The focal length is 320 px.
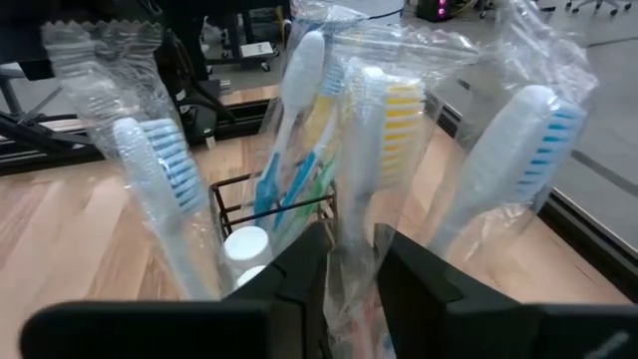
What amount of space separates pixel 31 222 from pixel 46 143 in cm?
12.5

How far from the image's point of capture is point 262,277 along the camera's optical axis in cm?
6.8

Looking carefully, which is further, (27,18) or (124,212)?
(124,212)

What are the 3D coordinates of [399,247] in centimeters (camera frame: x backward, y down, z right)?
(-8.4, 1.7, 2.1)

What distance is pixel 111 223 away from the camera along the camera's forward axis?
334 mm

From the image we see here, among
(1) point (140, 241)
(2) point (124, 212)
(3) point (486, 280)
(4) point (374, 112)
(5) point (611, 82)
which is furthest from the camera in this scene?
(5) point (611, 82)

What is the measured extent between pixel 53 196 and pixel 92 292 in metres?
0.18

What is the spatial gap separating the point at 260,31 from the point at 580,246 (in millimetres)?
3857

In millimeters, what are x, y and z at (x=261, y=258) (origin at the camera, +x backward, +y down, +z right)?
(-159, 39, -28)

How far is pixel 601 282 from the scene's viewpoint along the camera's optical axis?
0.24 m

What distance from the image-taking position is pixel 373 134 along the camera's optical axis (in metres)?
0.08

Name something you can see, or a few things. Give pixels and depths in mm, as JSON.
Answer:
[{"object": "wrapped toothbrush", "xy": [365, 160], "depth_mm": 83}]

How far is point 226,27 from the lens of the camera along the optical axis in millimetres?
3369

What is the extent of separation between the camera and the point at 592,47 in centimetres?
326.6

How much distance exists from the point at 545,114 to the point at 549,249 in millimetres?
240

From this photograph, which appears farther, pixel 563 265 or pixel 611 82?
pixel 611 82

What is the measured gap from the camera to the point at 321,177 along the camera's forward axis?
194mm

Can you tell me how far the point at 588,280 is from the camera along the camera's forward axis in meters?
0.24
